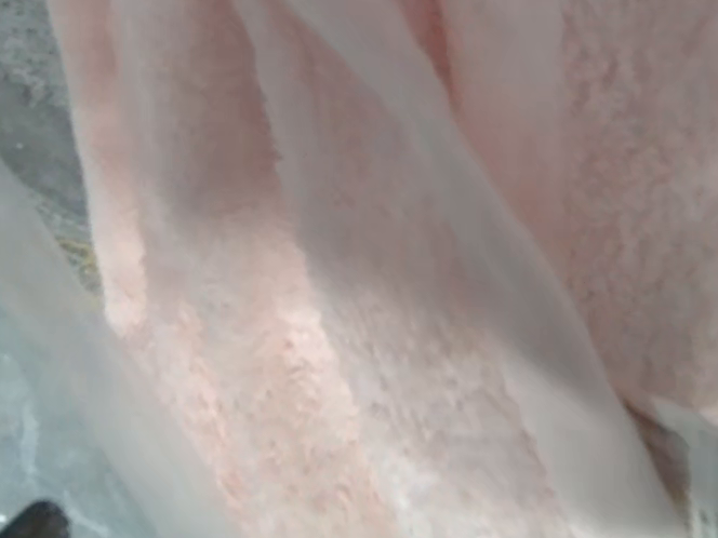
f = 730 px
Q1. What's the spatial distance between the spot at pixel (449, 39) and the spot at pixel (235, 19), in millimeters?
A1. 34 millimeters

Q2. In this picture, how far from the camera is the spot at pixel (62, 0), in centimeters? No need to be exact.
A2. 12 centimeters

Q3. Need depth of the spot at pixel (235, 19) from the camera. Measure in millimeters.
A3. 109 millimeters

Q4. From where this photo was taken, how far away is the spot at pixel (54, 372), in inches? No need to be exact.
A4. 6 inches

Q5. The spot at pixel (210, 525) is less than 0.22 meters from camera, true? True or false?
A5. true

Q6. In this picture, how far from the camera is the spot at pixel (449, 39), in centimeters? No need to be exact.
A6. 10 centimeters

